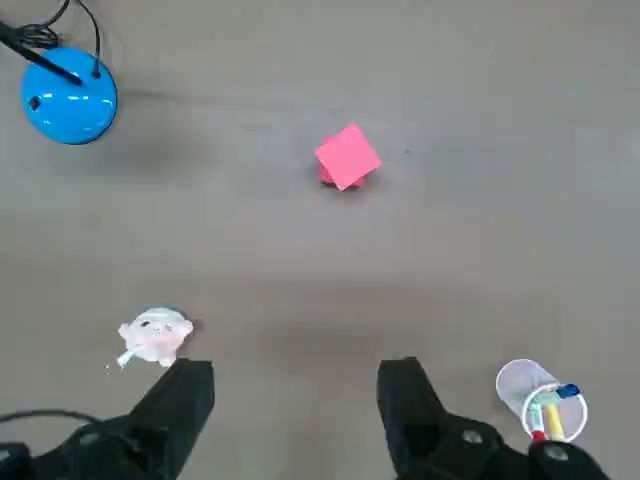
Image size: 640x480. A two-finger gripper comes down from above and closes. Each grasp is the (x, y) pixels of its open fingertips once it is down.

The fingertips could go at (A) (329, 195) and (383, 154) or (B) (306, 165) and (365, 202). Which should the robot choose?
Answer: A

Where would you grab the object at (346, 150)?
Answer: [[320, 178], [373, 142]]

